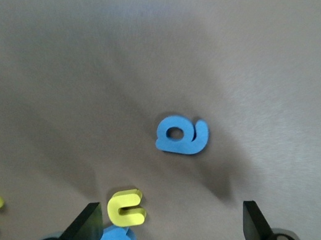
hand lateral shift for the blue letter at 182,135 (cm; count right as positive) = 0.6
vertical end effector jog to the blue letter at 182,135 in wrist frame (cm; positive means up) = 4.8
